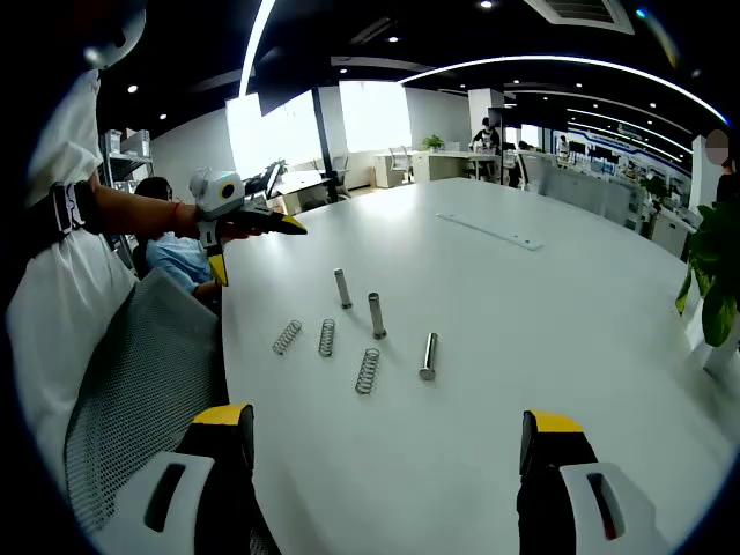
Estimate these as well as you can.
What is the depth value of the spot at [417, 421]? approx. 19.7 cm
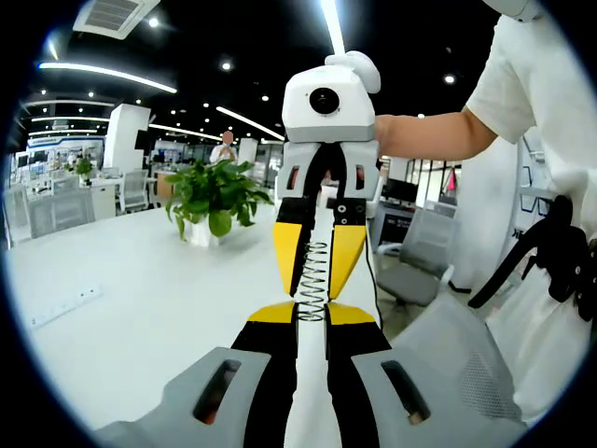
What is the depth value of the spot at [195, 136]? approx. 532.4 cm
